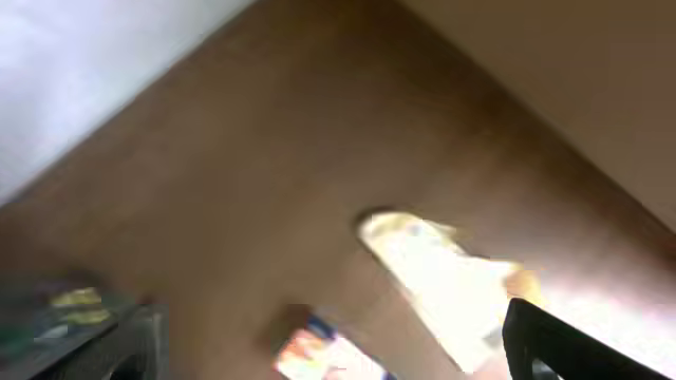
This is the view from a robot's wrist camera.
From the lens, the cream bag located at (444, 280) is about 18 in away.
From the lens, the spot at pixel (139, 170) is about 21 in away.
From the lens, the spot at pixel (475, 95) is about 21 in away.
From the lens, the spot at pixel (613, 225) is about 19 in away.
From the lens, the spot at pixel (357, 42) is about 22 in away.
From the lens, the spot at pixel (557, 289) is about 18 in away.
